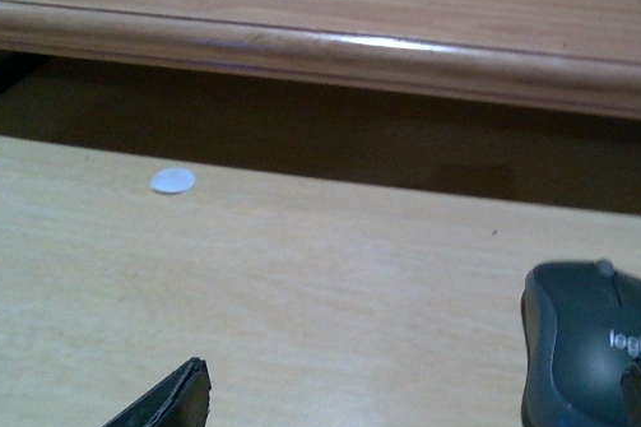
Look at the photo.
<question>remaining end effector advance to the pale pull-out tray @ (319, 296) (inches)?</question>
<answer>4.7 in</answer>
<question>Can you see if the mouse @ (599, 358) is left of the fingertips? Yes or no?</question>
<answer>no</answer>
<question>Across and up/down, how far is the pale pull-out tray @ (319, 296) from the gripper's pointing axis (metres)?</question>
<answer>left by 0.032 m and down by 0.060 m</answer>
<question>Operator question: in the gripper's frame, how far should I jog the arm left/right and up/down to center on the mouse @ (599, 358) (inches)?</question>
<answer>right by 2.7 in and down by 1.7 in</answer>
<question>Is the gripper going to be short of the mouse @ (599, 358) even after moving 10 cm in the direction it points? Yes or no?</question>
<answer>no</answer>
